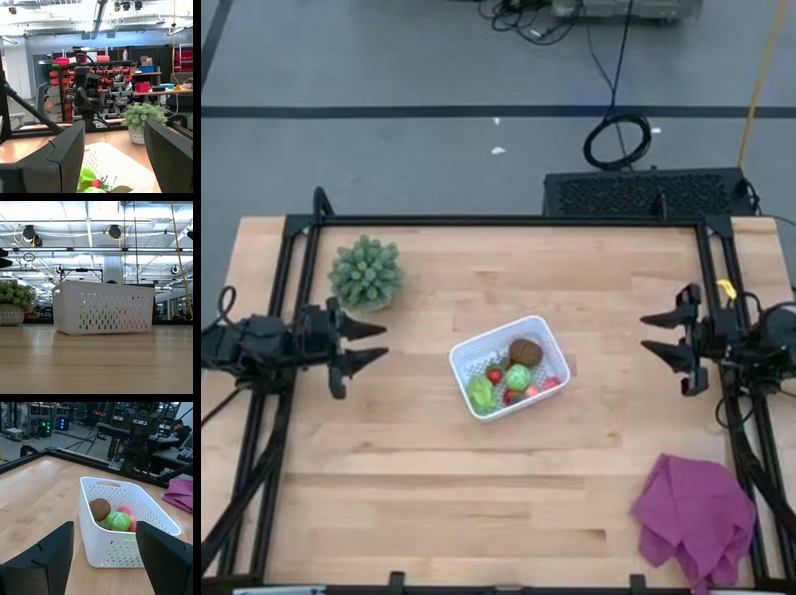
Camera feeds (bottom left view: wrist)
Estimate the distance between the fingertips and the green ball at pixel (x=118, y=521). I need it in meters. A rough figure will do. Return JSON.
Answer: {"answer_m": 0.24}
